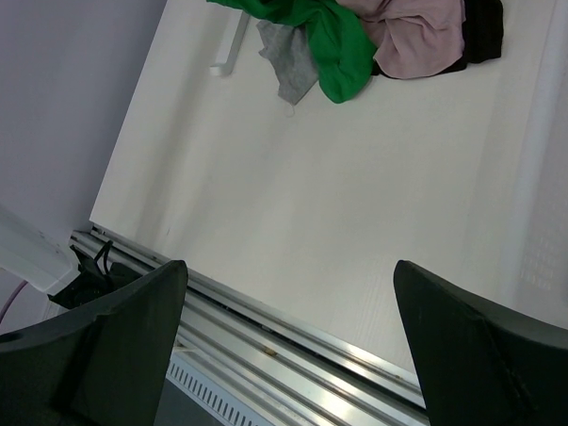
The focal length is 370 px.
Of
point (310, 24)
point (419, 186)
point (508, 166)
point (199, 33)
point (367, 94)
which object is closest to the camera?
point (508, 166)

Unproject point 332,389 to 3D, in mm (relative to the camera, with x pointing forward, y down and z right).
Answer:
(416, 202, 56)

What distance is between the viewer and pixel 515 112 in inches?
14.62

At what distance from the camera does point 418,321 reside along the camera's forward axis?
12.0 centimetres

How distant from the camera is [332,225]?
0.466 m

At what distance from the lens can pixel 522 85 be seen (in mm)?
374

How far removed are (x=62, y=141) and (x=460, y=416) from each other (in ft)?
2.938

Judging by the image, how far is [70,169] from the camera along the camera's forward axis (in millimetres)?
819

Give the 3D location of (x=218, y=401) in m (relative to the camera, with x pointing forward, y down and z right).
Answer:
(0.502, 0.258, -0.090)

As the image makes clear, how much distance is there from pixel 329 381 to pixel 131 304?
0.372 metres

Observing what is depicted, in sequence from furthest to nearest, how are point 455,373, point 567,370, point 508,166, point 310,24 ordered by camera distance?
point 310,24, point 508,166, point 455,373, point 567,370

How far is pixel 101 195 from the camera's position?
823 mm

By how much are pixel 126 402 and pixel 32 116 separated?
0.829m

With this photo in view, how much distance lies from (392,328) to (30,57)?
80.8 cm

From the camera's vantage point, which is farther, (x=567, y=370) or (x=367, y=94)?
(x=367, y=94)

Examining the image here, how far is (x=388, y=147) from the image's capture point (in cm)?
44.6

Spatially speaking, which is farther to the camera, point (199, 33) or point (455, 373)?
point (199, 33)

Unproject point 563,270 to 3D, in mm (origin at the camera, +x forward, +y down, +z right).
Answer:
(318, 52, 250)

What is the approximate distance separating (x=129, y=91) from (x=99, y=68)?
8.0 cm

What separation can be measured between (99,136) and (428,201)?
750mm

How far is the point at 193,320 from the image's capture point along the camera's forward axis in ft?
1.857

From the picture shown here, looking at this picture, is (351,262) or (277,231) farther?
(277,231)

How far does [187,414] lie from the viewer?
528 millimetres
